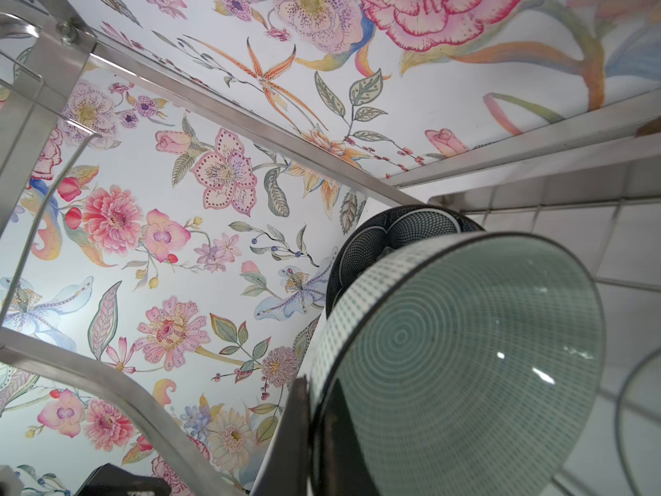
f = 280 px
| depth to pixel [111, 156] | 533 millimeters. |
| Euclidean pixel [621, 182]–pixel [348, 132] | 395 millimeters. |
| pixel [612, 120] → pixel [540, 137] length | 55 millimeters. |
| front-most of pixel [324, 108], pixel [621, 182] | Pixel [621, 182]. |
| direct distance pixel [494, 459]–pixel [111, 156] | 711 millimeters. |
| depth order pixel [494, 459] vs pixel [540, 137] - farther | Pixel [540, 137]. |
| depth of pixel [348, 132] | 475 millimeters. |
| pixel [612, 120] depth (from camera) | 216 millimeters. |
